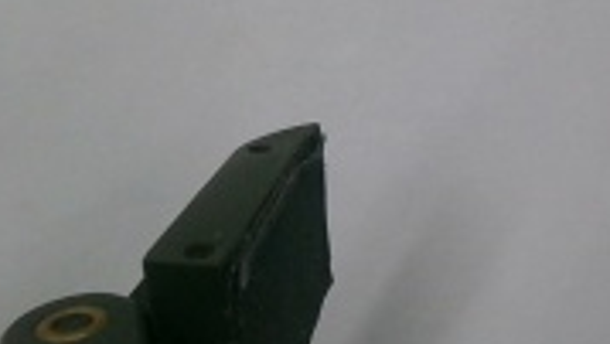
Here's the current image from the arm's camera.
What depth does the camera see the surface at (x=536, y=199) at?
16.6 cm
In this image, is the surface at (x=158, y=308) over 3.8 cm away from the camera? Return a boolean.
true
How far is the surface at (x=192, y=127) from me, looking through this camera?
17.2 cm
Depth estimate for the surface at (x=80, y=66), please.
17.7 cm
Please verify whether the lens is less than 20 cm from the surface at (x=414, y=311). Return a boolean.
true
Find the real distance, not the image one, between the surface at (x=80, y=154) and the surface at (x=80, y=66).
2.2 cm
